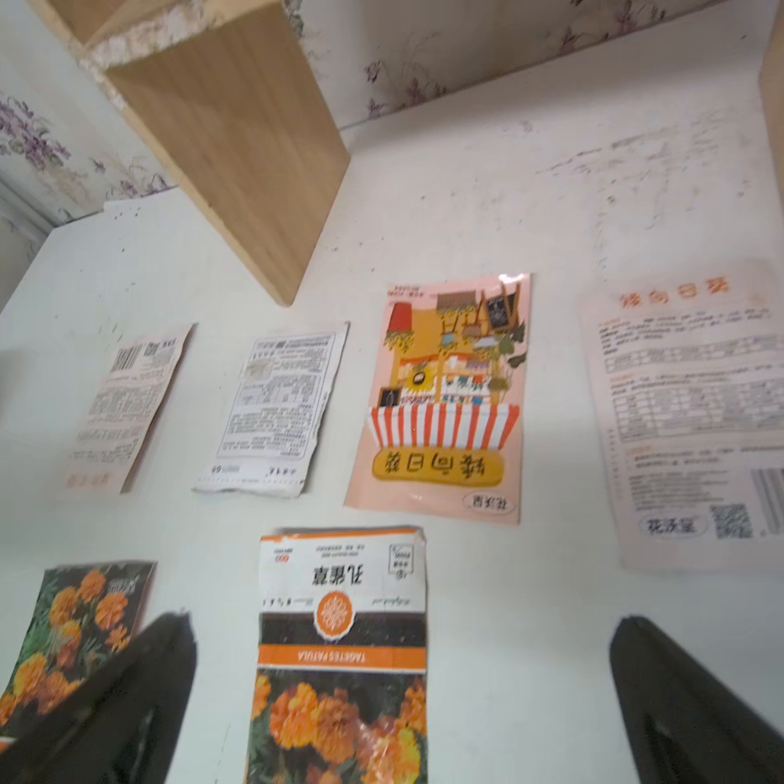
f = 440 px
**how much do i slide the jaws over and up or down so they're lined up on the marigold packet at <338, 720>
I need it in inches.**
Left 1.2 in, down 6.6 in

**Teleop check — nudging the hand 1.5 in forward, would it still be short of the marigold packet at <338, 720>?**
Yes

